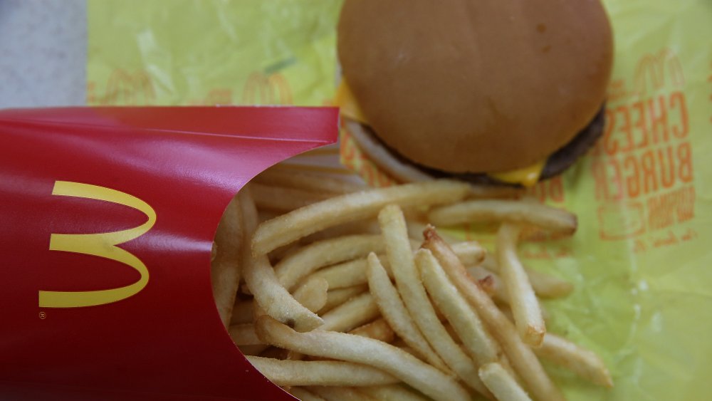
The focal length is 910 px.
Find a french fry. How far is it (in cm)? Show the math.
Location: (350, 211)
Opposite edges: (252, 239), (466, 184)
Span in the image = √((466 − 252)² + (239 − 184)²) = 221 px
Actual span ≈ 7.2 cm
Depth = focal length × actual span ÷ span in the image = 910 × 7.2 ÷ 221 = 29.6 cm
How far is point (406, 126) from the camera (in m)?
0.332
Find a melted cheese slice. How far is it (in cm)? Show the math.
Location: (505, 176)
Opposite edges: (334, 99), (538, 180)
Span in the image = √((538 − 334)² + (180 − 99)²) = 219 px
Actual span ≈ 8.3 cm
Depth = focal length × actual span ÷ span in the image = 910 × 8.3 ÷ 219 = 34.5 cm
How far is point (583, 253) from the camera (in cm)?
35.0
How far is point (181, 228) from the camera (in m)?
0.263
